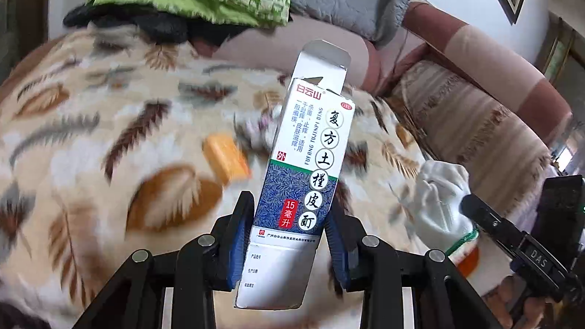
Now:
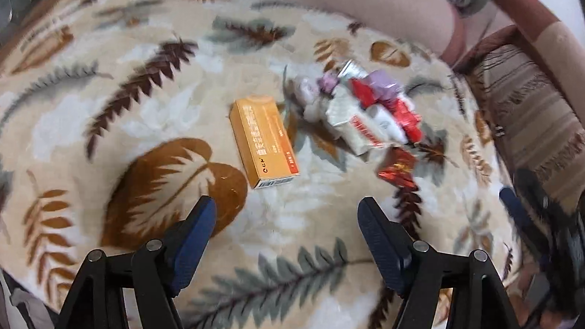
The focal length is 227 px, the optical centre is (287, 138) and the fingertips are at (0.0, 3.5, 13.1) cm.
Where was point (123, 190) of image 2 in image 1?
[138, 201]
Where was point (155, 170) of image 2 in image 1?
[159, 187]
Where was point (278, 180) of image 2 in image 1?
[241, 184]
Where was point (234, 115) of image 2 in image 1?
[206, 149]
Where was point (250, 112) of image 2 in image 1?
[216, 145]
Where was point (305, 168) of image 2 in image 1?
[257, 176]
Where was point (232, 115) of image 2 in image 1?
[204, 149]
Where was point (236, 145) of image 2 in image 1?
[211, 167]
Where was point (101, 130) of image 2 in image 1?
[114, 162]
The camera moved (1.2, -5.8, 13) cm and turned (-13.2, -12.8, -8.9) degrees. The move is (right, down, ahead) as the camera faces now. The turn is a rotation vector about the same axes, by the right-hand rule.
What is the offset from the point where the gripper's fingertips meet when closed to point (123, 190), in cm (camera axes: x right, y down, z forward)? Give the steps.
Same point in image 1: (138, 201)
Lens distortion: large, but it has little effect on this depth
Without the rotation = (138, 201) rotated by (13.2, 12.8, 8.9) degrees = (202, 127)
Parallax in x = 202 - 123 = 79 px
Pixels from centre = 202 - 287 = -85 px
Depth = (focal length * move right - pixels from centre * move ahead) / parallax = (227 * 1.2 - (-85) * 13) / 79 = (272.4 - (-1105)) / 79 = 1377.4 / 79 = 17.4 cm
Right of the camera: about -16.0 cm
Down from the camera: about 5.1 cm
From the fingertips = (right, down, depth) - fingertips = (-16.0, 5.1, 17.4) - (0.0, 3.5, 13.1) = (-16.0, 1.6, 4.3) cm
Is that point where the fingertips would close? no
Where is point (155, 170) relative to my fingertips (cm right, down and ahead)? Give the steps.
Same point in image 1: (159, 187)
Lens distortion: too large to triangulate
Depth by eye: about 19.7 cm
Right of the camera: about -13.2 cm
Down from the camera: about 3.2 cm
From the fingertips = (right, down, depth) - fingertips = (-13.2, 3.2, 19.7) - (0.0, 3.5, 13.1) = (-13.2, -0.3, 6.6) cm
Is that point where the fingertips would close? no
